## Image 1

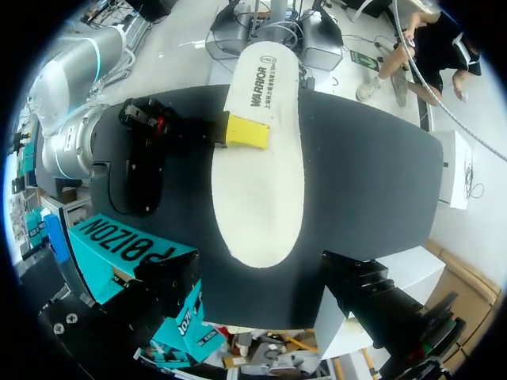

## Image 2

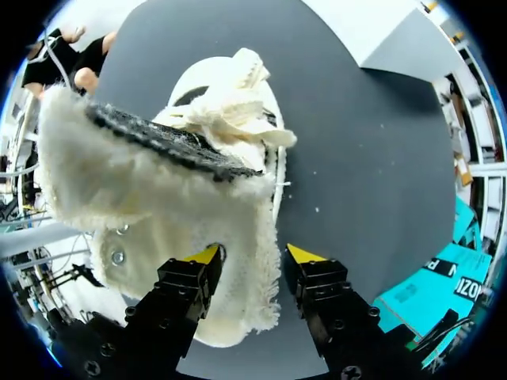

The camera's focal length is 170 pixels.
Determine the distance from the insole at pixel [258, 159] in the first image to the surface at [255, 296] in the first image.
~0.392 m.
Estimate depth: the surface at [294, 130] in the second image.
~0.149 m.
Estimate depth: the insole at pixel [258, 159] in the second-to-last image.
~0.143 m.
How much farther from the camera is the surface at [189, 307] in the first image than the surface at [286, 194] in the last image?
0.132 m.
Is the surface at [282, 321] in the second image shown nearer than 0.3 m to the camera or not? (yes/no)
Yes.
